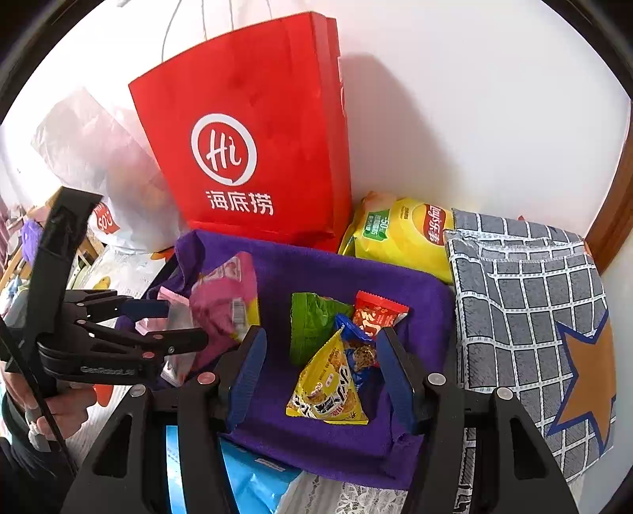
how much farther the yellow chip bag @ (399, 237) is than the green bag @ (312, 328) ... 6.5cm
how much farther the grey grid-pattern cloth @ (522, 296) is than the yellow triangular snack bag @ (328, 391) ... 6.1cm
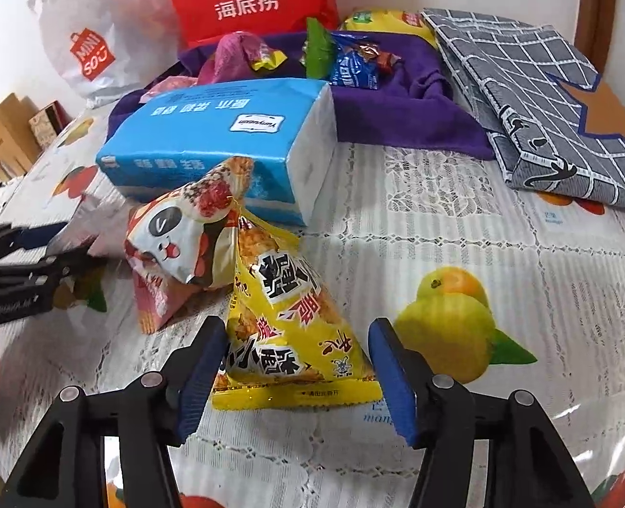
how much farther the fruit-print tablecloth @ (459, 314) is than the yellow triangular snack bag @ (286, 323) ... 2.8cm
